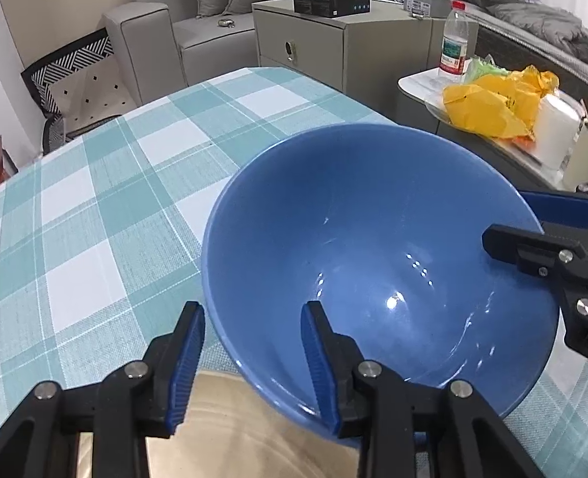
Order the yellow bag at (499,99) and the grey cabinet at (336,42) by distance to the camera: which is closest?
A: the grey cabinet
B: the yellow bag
B: the yellow bag
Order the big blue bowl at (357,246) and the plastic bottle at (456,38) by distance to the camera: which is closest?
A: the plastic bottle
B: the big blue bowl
B: the big blue bowl
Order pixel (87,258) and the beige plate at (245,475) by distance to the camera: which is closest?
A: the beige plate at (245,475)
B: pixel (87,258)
A: the beige plate at (245,475)
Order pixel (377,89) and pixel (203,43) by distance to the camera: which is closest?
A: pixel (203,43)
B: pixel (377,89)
B: pixel (377,89)
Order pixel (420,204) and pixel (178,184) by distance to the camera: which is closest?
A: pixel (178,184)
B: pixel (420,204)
B: pixel (420,204)
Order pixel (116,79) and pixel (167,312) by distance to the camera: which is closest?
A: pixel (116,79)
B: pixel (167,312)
B: pixel (167,312)
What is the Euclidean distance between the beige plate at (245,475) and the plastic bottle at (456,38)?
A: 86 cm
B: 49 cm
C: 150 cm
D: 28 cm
A: 86 cm
